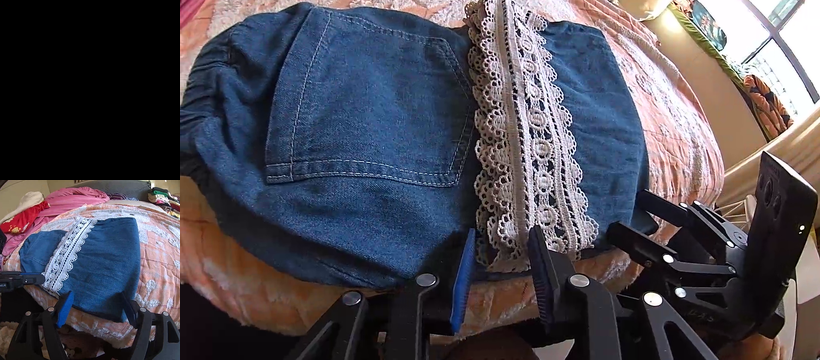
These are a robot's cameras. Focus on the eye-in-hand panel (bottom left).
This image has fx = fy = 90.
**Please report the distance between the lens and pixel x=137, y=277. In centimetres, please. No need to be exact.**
About 11 centimetres

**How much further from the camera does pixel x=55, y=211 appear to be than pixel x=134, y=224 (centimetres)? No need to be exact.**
About 40 centimetres

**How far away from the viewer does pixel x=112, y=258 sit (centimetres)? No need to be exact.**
About 13 centimetres

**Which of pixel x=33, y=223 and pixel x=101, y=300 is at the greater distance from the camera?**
Pixel x=33, y=223

